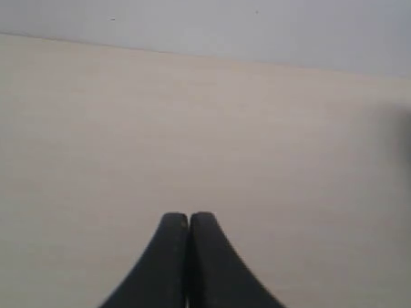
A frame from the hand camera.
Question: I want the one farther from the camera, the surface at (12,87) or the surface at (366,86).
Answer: surface at (366,86)

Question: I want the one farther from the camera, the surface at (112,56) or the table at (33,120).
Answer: surface at (112,56)

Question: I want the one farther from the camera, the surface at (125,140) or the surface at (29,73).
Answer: surface at (29,73)

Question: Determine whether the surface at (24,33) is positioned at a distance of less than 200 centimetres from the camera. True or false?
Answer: True

